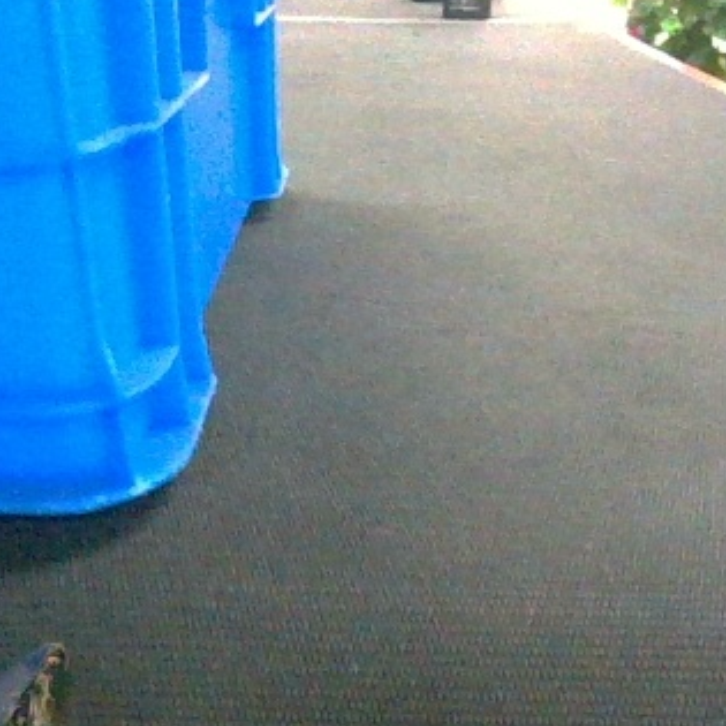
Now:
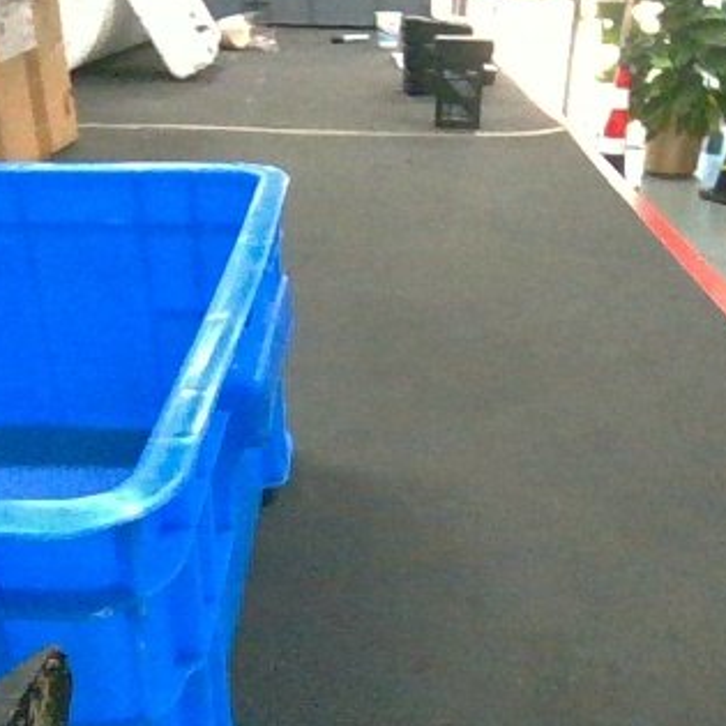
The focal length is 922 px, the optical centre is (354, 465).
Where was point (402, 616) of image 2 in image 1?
[416, 289]
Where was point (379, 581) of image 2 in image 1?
[390, 267]
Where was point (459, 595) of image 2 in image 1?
[480, 276]
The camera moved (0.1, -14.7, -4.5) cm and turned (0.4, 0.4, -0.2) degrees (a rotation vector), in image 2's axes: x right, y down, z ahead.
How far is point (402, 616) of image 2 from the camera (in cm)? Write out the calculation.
Match in image 1: (416, 289)
Lens distortion: small
Corrected for the turn = (416, 289) rotated by (-0.4, -0.4, 0.2) degrees = (410, 296)
Shift in y = 296 − 616 = -320 px
Pixels from centre = 296 − 465 = -169 px
Depth = (focal length × move down − pixels from centre × move ahead) / shift = (922 × (-14.7) − (-169) × (-4.5)) / (-320) = (-13553.4 − 760.5) / (-320) = -14313.9 / (-320) = 44.7 cm
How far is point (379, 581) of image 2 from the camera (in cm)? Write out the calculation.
Match in image 1: (390, 267)
Lens distortion: small
Corrected for the turn = (390, 267) rotated by (-0.4, -0.4, 0.2) degrees = (384, 274)
Shift in y = 274 − 581 = -307 px
Pixels from centre = 274 − 465 = -191 px
Depth = (focal length × move down − pixels from centre × move ahead) / shift = (922 × (-14.7) − (-191) × (-4.5)) / (-307) = (-13553.4 − 859.5) / (-307) = -14412.9 / (-307) = 46.9 cm
